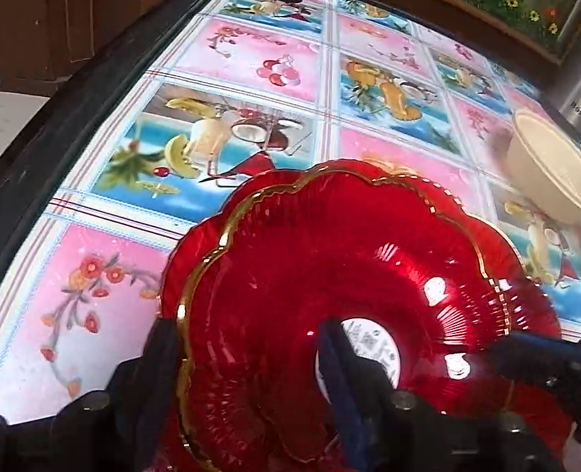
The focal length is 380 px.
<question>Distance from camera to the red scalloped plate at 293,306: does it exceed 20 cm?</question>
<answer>No</answer>
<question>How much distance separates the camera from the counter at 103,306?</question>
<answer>15.8 cm, roughly.</answer>
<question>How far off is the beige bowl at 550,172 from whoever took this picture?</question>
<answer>The depth is 27.2 cm.</answer>
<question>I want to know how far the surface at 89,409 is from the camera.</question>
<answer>Around 6.7 cm.</answer>
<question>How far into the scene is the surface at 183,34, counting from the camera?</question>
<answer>Its depth is about 32.6 cm.</answer>
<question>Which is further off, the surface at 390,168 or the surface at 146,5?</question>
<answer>The surface at 146,5 sits farther back.</answer>
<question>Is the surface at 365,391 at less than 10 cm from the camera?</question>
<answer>Yes</answer>
